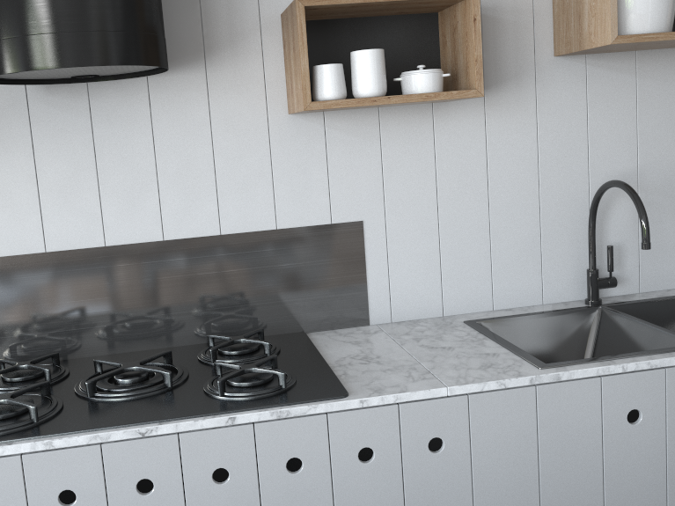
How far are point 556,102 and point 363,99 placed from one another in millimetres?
667

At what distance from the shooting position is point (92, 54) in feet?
5.12

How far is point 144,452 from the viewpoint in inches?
60.8

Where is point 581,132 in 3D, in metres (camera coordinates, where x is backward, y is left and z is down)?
(-2.26, -0.69, -0.34)

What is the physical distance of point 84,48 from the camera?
1554 millimetres

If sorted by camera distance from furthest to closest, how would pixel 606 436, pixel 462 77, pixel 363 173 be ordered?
pixel 363 173 → pixel 462 77 → pixel 606 436

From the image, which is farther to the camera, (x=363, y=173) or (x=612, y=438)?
(x=363, y=173)

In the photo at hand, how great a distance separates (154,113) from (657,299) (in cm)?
150

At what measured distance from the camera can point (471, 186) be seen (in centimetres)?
221

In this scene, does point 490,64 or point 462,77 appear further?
point 490,64

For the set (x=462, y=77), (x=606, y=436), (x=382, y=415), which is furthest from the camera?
(x=462, y=77)

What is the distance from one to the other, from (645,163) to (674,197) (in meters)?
0.14

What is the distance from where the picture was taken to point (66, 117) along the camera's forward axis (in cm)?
195

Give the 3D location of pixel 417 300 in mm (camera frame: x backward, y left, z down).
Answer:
(-2229, -226, 135)

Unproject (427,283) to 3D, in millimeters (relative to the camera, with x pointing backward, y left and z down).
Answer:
(-2228, -253, 87)

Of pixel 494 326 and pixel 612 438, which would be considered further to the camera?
pixel 494 326

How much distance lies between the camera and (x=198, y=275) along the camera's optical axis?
208 centimetres

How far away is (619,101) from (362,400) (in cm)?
124

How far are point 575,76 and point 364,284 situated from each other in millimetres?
838

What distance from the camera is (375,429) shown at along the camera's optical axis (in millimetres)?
1641

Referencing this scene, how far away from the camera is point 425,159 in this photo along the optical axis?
7.13 feet

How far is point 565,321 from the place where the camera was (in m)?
2.21

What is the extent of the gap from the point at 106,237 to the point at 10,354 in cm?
40
